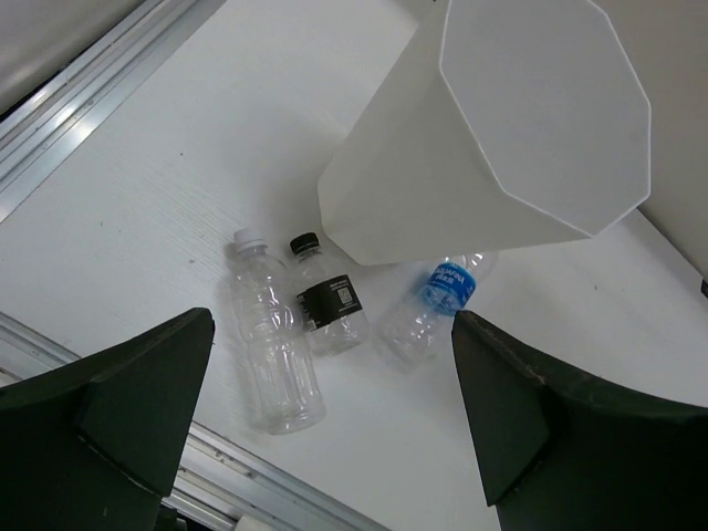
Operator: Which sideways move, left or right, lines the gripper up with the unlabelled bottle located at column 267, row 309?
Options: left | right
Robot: left
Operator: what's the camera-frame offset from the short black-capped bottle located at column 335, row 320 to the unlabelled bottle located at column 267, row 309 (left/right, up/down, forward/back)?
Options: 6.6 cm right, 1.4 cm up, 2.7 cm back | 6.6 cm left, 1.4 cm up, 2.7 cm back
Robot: 6.6 cm left, 1.4 cm up, 2.7 cm back
